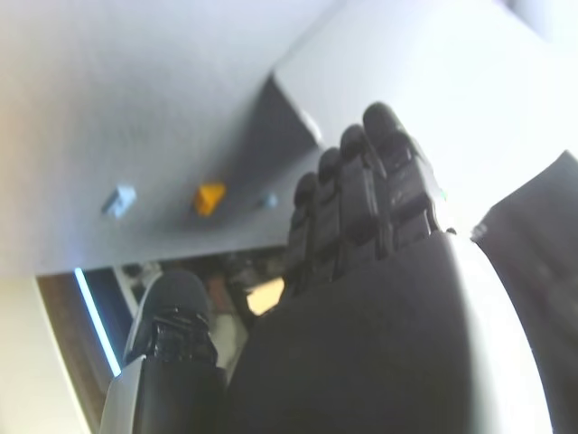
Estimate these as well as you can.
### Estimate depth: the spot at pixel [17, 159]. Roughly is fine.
roughly 0.20 m

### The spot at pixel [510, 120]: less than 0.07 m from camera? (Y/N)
N

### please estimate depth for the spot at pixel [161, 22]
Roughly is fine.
roughly 0.17 m

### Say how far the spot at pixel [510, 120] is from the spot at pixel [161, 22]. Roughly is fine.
roughly 0.21 m

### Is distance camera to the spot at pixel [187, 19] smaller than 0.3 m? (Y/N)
Y

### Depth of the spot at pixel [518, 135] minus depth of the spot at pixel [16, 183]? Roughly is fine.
roughly -0.04 m

